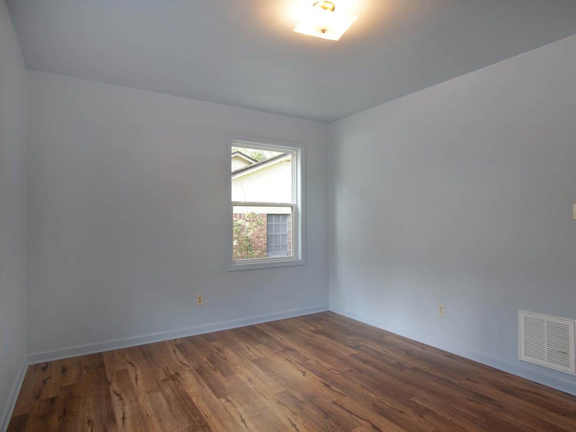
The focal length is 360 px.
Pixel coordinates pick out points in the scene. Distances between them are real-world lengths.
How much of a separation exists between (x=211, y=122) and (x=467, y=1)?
2.68 m

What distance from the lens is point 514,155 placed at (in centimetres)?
280

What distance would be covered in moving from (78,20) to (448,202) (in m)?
3.18

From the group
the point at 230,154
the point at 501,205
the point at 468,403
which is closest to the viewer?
the point at 468,403

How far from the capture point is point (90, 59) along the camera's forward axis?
9.62 feet

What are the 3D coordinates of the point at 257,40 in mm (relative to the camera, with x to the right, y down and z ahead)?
(-214, -1247, 2581)

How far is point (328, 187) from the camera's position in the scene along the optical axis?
4.82 m

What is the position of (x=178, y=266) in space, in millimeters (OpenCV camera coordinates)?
(-1125, 520, 3763)

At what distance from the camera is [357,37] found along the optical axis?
2.52 m

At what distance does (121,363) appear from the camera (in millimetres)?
3099

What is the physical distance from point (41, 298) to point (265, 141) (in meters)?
2.68

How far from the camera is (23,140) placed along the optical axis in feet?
9.73

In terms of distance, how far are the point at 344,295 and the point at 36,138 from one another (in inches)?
141

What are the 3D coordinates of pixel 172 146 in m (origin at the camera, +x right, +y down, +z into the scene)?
(-1.18, -0.72, 3.76)

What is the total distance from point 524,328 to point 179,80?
355 cm

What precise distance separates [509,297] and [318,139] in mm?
2891

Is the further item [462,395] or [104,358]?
[104,358]

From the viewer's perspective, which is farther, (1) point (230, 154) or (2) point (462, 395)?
(1) point (230, 154)

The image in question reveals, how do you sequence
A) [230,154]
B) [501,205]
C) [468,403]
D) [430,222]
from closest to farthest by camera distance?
[468,403] → [501,205] → [430,222] → [230,154]

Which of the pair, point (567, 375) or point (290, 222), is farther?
point (290, 222)

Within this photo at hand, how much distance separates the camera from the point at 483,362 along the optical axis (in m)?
2.98

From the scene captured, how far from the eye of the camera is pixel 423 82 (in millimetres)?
3333

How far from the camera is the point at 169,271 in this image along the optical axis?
12.2 feet
